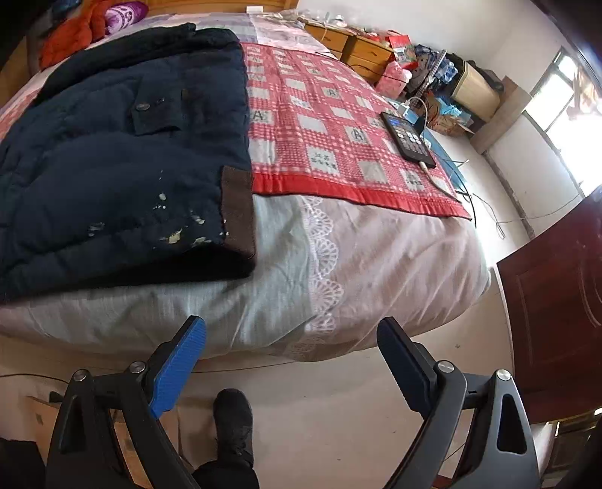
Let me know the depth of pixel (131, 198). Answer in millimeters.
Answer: Looks like 139 mm.
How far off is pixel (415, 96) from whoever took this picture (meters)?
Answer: I'd say 1.84 m.
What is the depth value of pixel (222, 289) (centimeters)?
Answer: 16 cm from the camera.
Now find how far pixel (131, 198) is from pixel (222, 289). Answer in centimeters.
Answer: roughly 10 cm
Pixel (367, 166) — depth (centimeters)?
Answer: Roughly 30 cm.
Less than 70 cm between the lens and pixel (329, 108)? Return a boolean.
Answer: True
